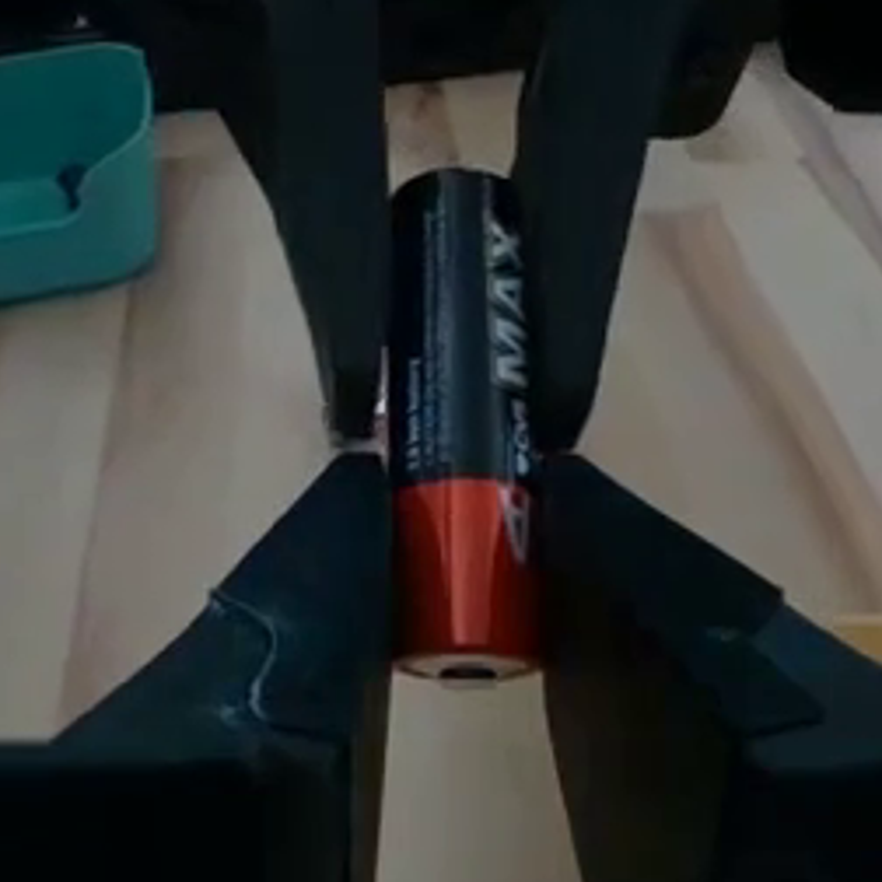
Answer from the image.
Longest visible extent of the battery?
2.0 in
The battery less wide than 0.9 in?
Yes
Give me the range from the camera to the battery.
4.1 in
